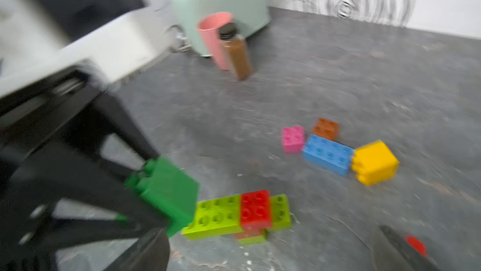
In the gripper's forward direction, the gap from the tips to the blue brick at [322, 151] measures 184 mm.
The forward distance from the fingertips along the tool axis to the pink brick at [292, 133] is 225 mm.
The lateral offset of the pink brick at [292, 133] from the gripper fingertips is 32 mm to the right.
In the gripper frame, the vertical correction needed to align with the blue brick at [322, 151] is 89 mm down.
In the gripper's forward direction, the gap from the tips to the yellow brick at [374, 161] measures 150 mm.
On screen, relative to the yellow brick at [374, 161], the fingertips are lower.
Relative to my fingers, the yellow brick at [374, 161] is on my right.
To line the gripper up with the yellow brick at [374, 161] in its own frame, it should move 125 mm to the right and 79 mm down.
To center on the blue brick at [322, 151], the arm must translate right.
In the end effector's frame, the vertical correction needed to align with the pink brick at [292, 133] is 89 mm down.
